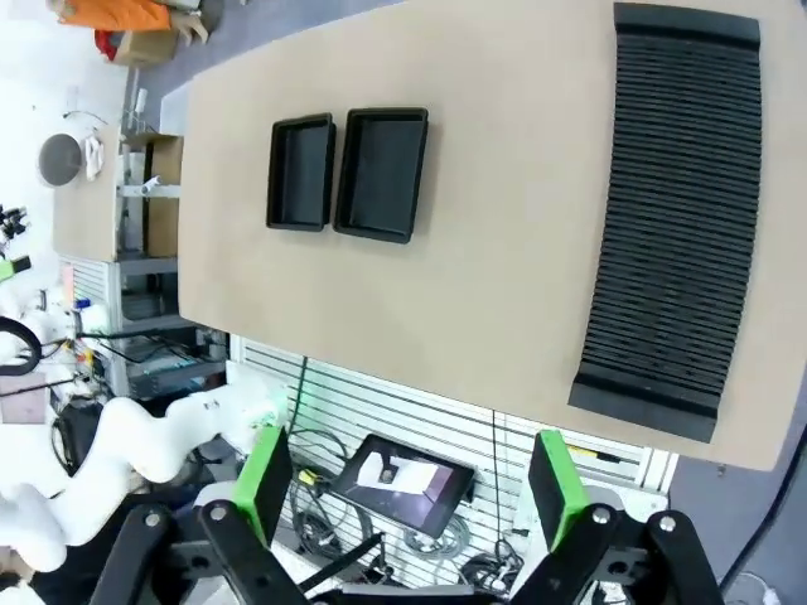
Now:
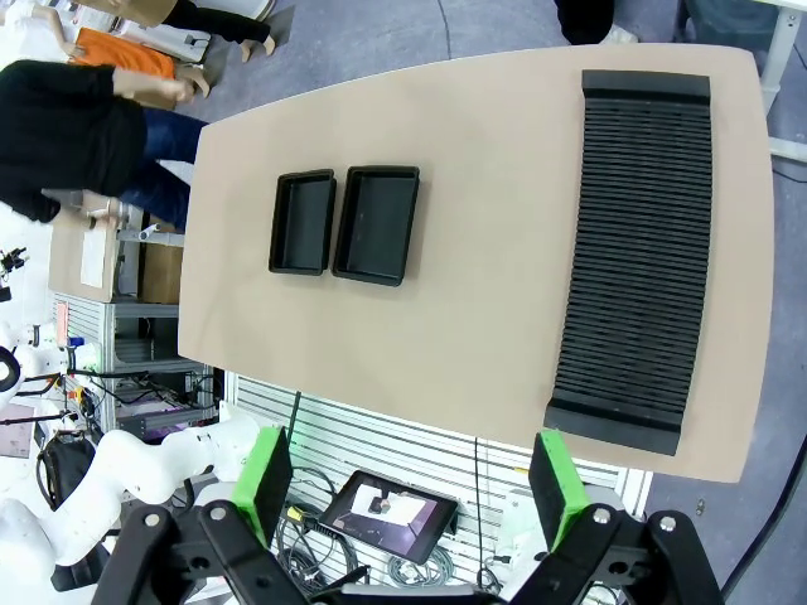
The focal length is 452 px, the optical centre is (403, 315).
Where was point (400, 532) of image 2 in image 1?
[415, 501]
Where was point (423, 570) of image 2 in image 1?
[438, 538]
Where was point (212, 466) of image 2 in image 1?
[220, 434]
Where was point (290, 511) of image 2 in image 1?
[302, 474]
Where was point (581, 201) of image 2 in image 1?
[614, 150]
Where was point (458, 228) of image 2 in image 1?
[472, 178]
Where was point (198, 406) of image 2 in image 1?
[210, 359]
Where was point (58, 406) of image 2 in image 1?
[70, 369]
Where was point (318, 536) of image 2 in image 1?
[332, 499]
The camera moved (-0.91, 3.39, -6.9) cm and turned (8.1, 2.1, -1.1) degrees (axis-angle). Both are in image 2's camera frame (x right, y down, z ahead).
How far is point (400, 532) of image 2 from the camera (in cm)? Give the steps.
Match in image 1: (415, 501)
Lens distortion: too large to triangulate
Depth by eye ≈ 77.6 cm
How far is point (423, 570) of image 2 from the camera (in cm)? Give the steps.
Match in image 1: (438, 538)
Lens distortion: too large to triangulate
Depth by eye ≈ 84.1 cm
